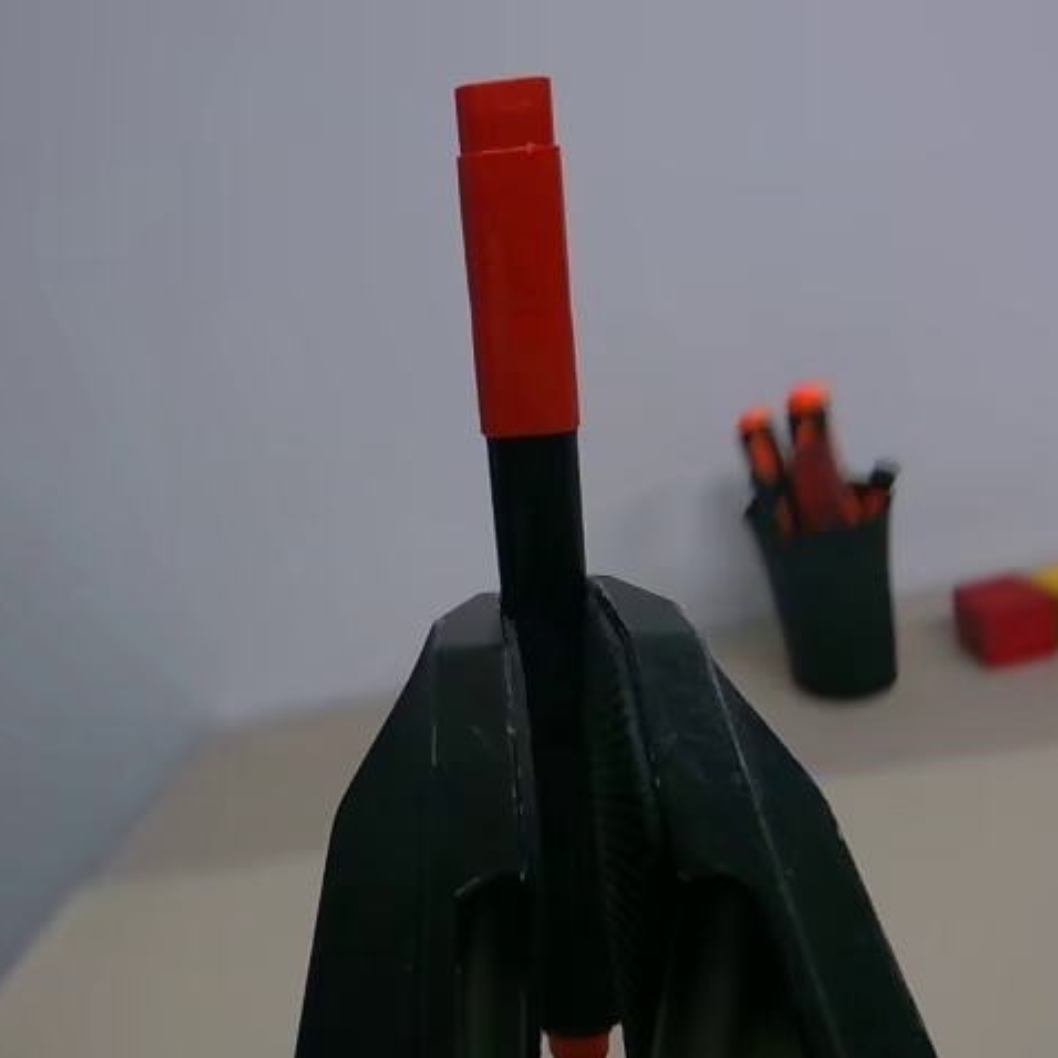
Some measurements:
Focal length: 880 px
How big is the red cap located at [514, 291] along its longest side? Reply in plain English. 3.4 centimetres or so.
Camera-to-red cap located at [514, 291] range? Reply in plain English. The camera is 8.7 centimetres from the red cap located at [514, 291].
